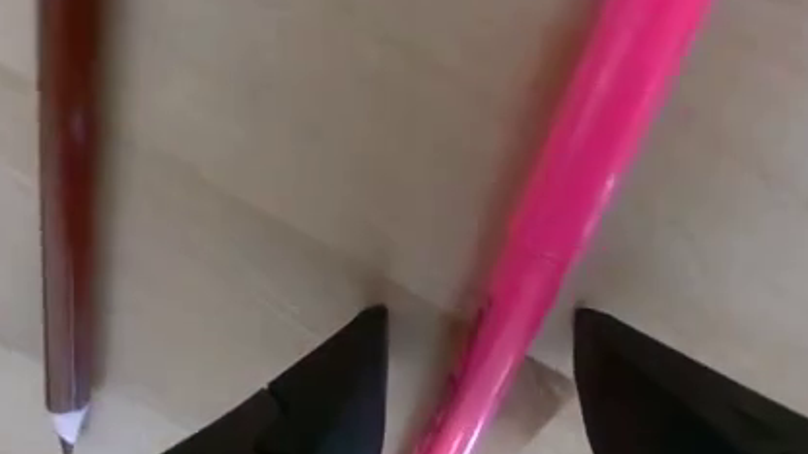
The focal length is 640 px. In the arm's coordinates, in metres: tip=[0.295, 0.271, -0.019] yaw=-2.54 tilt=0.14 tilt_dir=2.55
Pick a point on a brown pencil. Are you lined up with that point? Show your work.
Brown pencil: at (70, 127)
Going straight down, the gripper lands at: (481, 332)
Error right in the picture ≈ -0.061 m
Error up in the picture ≈ 0.037 m
Picture right, in the arm's axes = (cos(yaw), sin(yaw)) = (cos(-2.54), sin(-2.54)) = (-0.824, -0.566)
Picture up, in the arm's axes = (-sin(yaw), cos(yaw)) = (0.566, -0.824)
Move = error right × picture right + error up × picture up = -0.061 × (-0.824, -0.566) + 0.037 × (0.566, -0.824) = (0.071, 0.004) m
Target = tip + move = (0.295, 0.271) + (0.071, 0.004) = (0.366, 0.275) m
Distance to move = √(0.071² + 0.004²) = 0.071 m
Lined up (within 0.02 m)? 0.071 ≥ 0.02, so no
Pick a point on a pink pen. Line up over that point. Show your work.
Pink pen: at (573, 206)
Going straight down, the gripper lands at: (481, 332)
Error right in the picture ≈ 0.010 m
Error up in the picture ≈ 0.030 m
Picture right, in the arm's axes = (cos(yaw), sin(yaw)) = (cos(-2.54), sin(-2.54)) = (-0.824, -0.566)
Picture up, in the arm's axes = (-sin(yaw), cos(yaw)) = (0.566, -0.824)
Move = error right × picture right + error up × picture up = 0.010 × (-0.824, -0.566) + 0.030 × (0.566, -0.824) = (0.009, -0.030) m
Target = tip + move = (0.295, 0.271) + (0.009, -0.030) = (0.304, 0.241) m
Distance to move = √(0.009² + (-0.030)²) = 0.031 m
Lined up already (within 0.02 m)? 0.031 ≥ 0.02, so no
